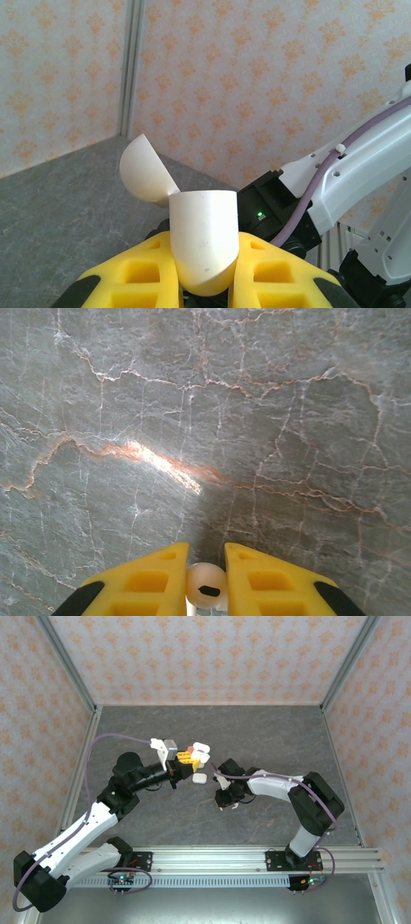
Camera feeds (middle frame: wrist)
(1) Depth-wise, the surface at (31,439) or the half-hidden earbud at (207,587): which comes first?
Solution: the half-hidden earbud at (207,587)
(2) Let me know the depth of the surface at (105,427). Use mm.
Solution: 102 mm
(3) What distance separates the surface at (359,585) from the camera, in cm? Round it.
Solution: 8 cm
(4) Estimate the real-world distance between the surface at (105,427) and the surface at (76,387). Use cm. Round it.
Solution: 2 cm
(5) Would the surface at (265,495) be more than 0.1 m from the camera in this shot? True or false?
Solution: false
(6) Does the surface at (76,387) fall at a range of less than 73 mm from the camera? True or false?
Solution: false
